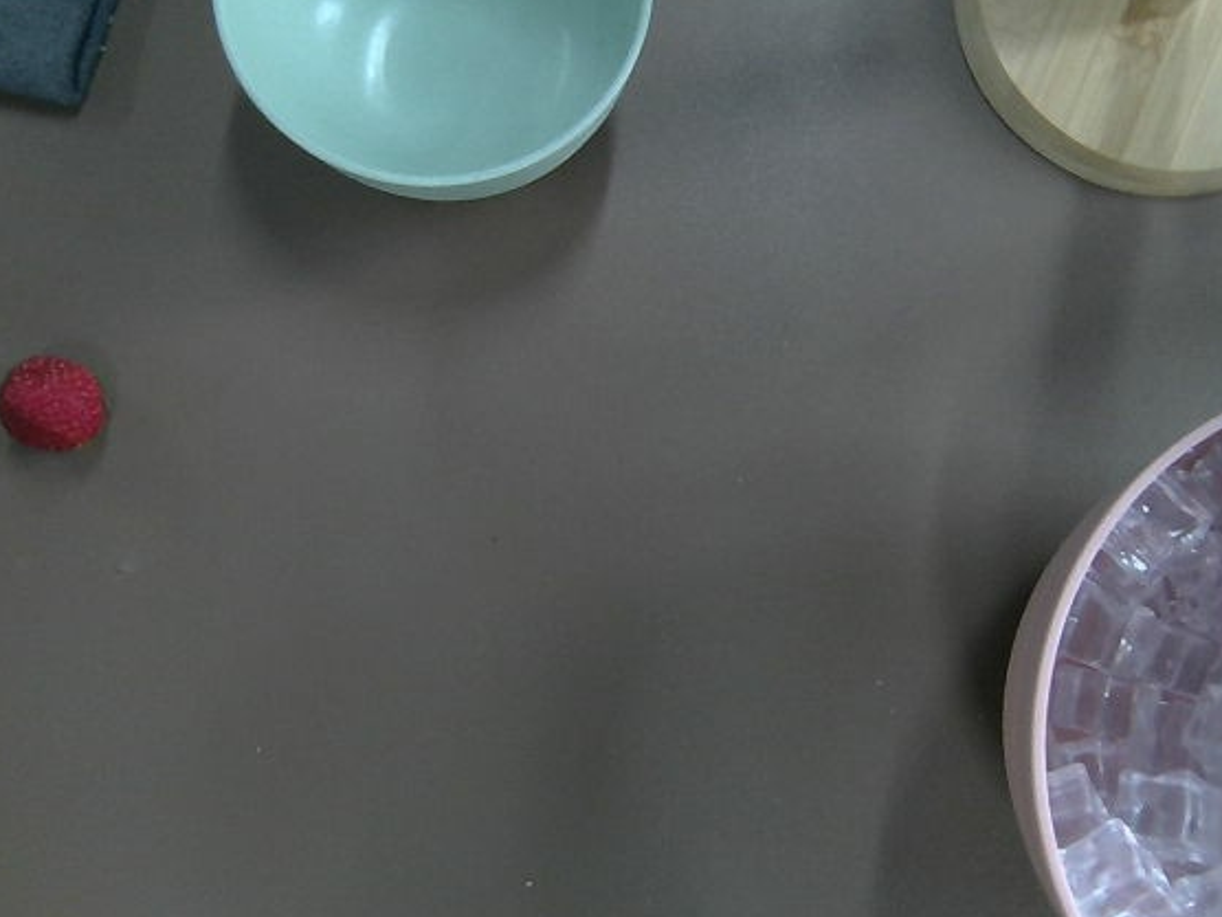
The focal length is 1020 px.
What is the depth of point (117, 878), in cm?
33.4
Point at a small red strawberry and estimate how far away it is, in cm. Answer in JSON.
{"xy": [51, 405], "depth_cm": 32.3}
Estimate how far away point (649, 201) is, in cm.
36.4
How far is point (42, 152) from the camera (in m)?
0.360
